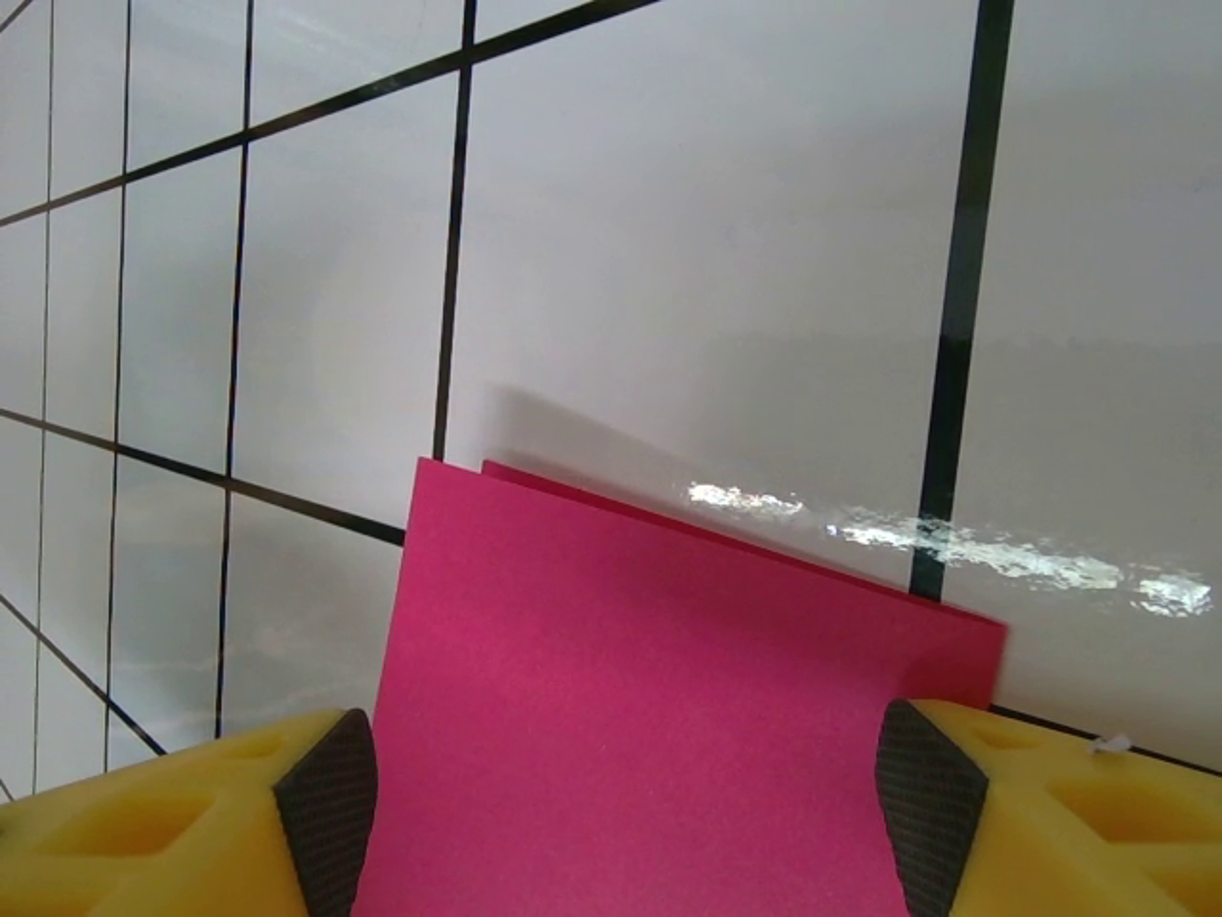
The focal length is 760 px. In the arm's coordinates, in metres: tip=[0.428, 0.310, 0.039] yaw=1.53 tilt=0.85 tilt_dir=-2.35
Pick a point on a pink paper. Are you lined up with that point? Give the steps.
Pink paper: pixel (631, 711)
Spot straight below the gripper: (710, 713)
Error right in the picture ≈ -0.014 m
Error up in the picture ≈ -0.002 m
Picture right, in the arm's axes = (cos(yaw), sin(yaw)) = (cos(1.53), sin(1.53)) = (0.041, 0.999)
Picture up, in the arm's axes = (-sin(yaw), cos(yaw)) = (-0.999, 0.041)
Move = error right × picture right + error up × picture up = -0.014 × (0.041, 0.999) + (-0.002) × (-0.999, 0.041) = (0.001, -0.014) m
Target = tip + move = (0.428, 0.310) + (0.001, -0.014) = (0.429, 0.296) m
Length of the move = √(0.001² + (-0.014)²) = 0.014 m
Lined up (within 0.02 m)? 0.014 < 0.02, so yes
